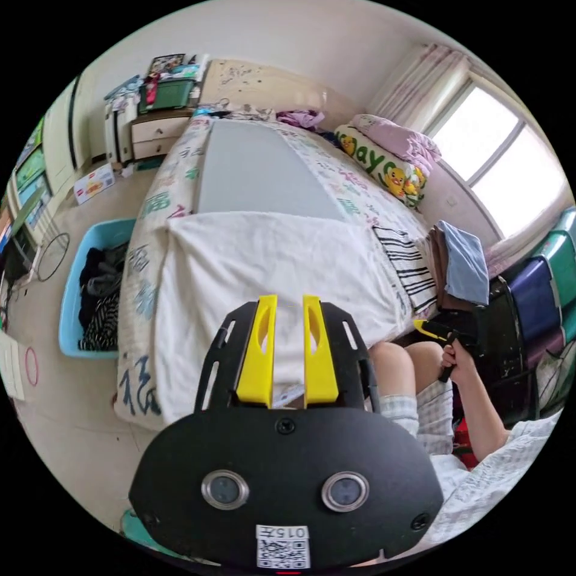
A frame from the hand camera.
Question: How much more depth does the spot at pixel (236, 147) have than the spot at pixel (285, 246)? Reply in plain English.
Answer: Approximately 21.0 cm.

Question: How far is the spot at pixel (285, 246) to the spot at pixel (236, 147)? Reply in plain English.
Answer: Straight line: 55.3 cm.

Question: What distance separates the spot at pixel (153, 278) from the camera? Reply in plain English.
Answer: It's about 22.0 cm away.

Question: The spot at pixel (248, 195) further away than the spot at pixel (153, 364)?
Answer: yep

Question: I wonder if the spot at pixel (282, 172) is further away from the camera than the spot at pixel (287, 402).
Answer: yep

